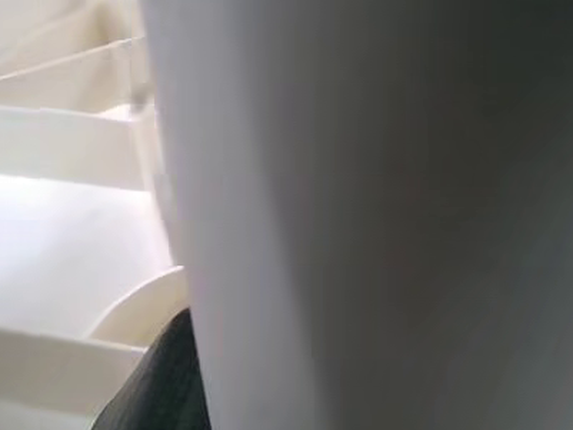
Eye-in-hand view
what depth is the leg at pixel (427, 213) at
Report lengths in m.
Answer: 0.050 m or so.
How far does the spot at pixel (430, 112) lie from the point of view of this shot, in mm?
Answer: That's 47 mm.
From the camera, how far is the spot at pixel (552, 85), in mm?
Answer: Looks like 45 mm.
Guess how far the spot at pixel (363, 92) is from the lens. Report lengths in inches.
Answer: Roughly 1.9 in from the viewpoint.
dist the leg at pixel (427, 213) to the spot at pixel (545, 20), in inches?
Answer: About 0.7 in, straight-line.
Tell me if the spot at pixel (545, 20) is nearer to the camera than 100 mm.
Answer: yes
